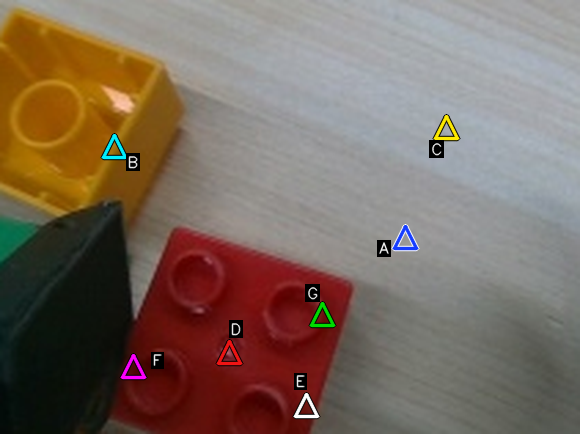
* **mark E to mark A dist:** 0.040 meters
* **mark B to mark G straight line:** 0.044 meters
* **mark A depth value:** 0.118 meters
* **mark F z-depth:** 0.094 meters
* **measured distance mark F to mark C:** 0.077 meters
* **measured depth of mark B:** 0.101 meters
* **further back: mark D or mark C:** Mark C
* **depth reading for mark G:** 0.097 meters
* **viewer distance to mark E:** 0.095 meters
